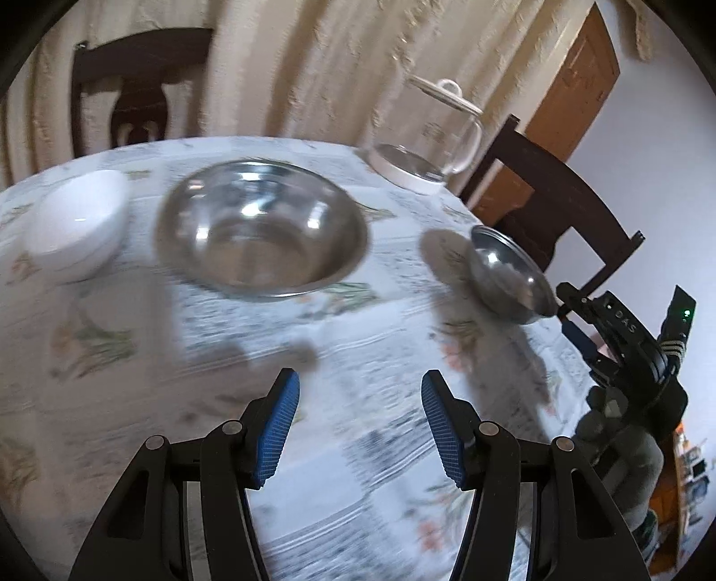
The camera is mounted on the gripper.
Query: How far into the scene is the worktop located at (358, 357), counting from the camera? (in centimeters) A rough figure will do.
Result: 20
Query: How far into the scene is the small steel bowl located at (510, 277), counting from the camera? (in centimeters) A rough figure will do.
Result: 32
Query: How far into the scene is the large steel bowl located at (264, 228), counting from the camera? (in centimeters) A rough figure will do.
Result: 24
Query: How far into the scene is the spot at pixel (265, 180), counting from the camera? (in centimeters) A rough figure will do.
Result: 22
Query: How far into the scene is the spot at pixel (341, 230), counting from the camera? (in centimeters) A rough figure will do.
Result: 23
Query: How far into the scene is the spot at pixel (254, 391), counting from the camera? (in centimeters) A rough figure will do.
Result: 16
